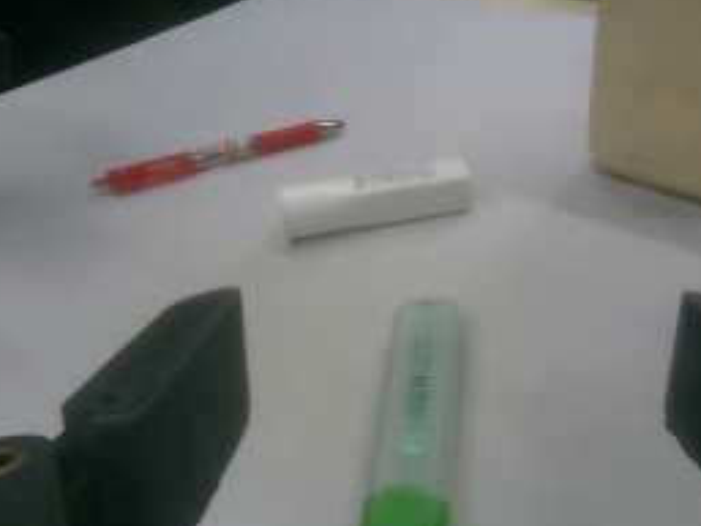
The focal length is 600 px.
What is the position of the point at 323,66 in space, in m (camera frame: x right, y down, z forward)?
(-0.019, -0.147, 0.453)

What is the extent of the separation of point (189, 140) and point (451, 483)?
29.0 cm

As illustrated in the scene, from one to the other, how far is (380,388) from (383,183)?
10.2 centimetres

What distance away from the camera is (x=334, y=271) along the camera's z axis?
0.863 feet

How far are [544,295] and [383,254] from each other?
2.91 inches

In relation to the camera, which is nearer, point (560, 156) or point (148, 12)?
point (560, 156)

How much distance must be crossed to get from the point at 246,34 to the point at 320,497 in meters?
0.457

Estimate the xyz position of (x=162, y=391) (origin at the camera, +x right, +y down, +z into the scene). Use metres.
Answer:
(-0.022, 0.015, 0.070)

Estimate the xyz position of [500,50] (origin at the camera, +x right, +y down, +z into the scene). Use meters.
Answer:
(0.110, -0.155, 0.429)

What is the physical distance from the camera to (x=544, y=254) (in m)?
0.248

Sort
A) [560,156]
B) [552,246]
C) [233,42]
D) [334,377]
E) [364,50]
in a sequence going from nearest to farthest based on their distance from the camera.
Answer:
[334,377]
[552,246]
[560,156]
[364,50]
[233,42]

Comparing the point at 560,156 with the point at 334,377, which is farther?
the point at 560,156

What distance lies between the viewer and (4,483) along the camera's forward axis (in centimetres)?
6.1

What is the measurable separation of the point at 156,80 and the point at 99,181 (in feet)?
0.532

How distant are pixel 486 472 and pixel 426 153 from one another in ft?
0.652

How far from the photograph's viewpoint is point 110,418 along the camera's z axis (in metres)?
0.065

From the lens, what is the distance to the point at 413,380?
0.190 m

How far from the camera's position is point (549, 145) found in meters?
0.317

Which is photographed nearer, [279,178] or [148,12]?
[279,178]

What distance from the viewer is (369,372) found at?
0.706 feet

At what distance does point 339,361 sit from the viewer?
0.728 feet

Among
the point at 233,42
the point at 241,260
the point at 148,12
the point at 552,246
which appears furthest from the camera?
the point at 148,12

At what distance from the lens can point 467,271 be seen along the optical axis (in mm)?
248
